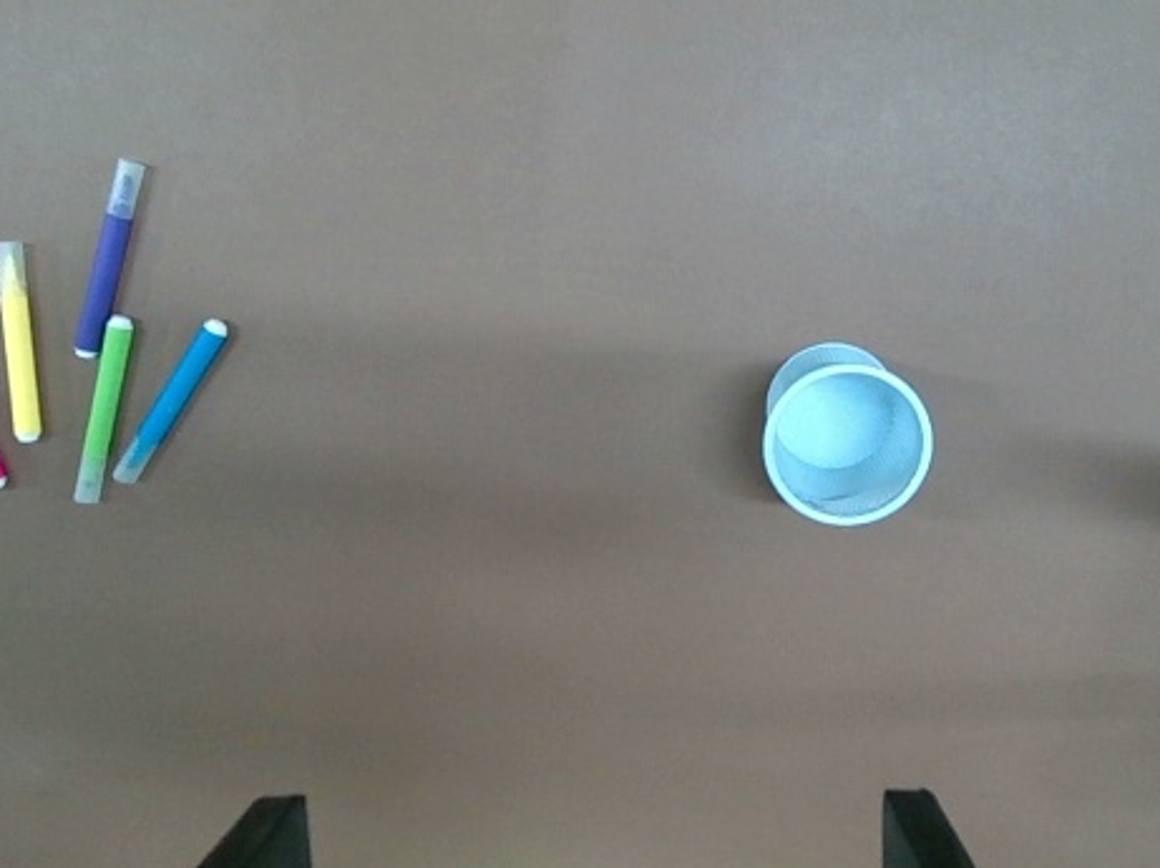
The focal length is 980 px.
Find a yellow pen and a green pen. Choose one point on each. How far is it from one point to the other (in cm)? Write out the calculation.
Yellow pen: at (11, 252), depth ≈ 62.2 cm
Green pen: at (117, 333), depth ≈ 62.5 cm
Difference across the image ≈ 8.5 cm
Depth difference = 62.5 - 62.2 = 0.3 cm
Straight-line distance = sqrt(difference across the image^2 + depth difference^2) = sqrt(8.5^2 + 0.3^2) = 8.5 cm
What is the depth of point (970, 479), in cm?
61.9
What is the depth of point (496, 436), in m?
0.635
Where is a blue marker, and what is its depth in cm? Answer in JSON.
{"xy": [207, 345], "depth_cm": 62.3}
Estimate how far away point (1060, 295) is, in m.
0.589
